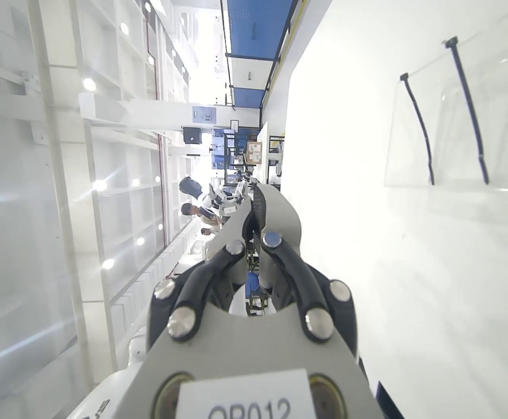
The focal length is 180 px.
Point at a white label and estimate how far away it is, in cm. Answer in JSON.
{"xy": [281, 394], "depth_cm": 4.3}
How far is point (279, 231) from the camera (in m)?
0.096
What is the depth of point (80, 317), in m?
3.339
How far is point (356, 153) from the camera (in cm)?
27.1
